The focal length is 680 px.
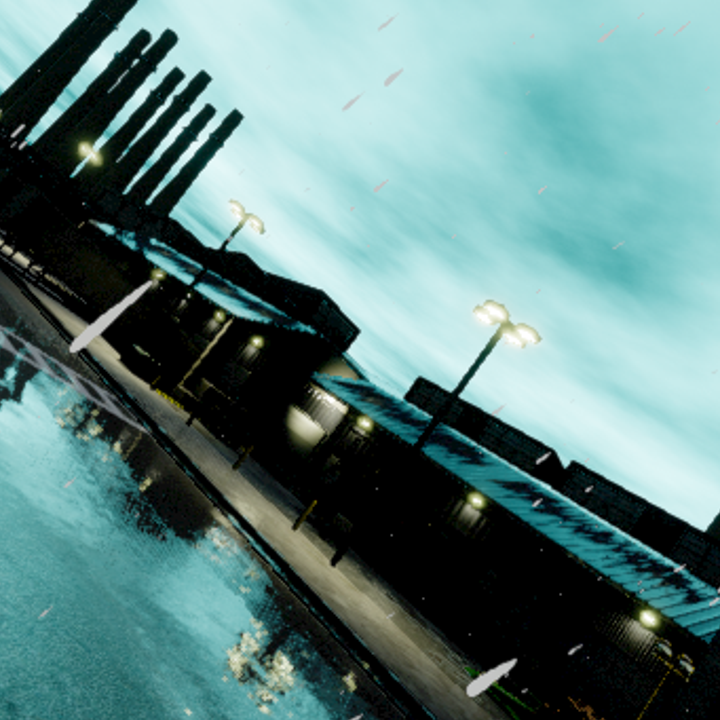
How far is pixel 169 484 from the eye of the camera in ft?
55.7

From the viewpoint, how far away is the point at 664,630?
100 ft

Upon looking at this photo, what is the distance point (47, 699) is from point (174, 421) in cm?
2131

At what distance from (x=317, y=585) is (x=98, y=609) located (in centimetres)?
1004

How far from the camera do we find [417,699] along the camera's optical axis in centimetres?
1411

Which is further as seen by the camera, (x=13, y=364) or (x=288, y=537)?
(x=288, y=537)

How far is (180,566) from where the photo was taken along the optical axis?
38.3 ft

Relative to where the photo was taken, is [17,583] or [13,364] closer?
[17,583]

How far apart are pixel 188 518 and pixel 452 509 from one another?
970 inches

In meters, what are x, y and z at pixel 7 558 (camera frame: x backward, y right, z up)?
(-7.42, -3.97, -2.22)

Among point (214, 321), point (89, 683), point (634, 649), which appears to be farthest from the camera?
point (214, 321)

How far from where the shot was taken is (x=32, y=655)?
20.3 ft

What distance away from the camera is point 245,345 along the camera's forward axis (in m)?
43.8

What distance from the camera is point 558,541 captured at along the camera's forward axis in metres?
28.4

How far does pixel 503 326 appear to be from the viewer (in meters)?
23.0

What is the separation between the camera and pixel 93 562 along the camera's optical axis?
910cm

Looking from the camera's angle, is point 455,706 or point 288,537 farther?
point 288,537

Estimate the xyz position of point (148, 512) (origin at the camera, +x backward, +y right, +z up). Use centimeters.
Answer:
(-1331, -423, -300)

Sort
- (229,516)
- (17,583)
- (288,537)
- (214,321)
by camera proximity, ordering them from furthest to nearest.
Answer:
(214,321) → (288,537) → (229,516) → (17,583)

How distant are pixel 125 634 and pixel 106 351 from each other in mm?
26301

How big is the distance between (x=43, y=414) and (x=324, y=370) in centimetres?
2817

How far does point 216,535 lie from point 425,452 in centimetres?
1882

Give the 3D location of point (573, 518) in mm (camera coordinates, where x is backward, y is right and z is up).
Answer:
(-32600, 9649, -7197)
